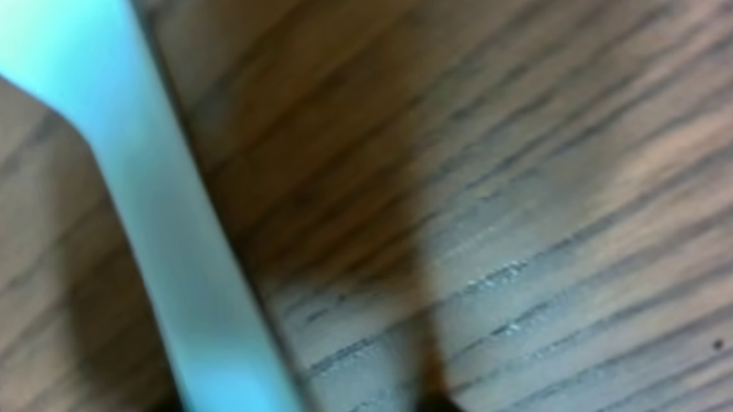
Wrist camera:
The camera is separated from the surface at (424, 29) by 7.1 cm.
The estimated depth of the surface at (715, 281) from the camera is 9.0 cm.
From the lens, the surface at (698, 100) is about 7.9 cm away.
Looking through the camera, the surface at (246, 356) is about 8.4 cm away.
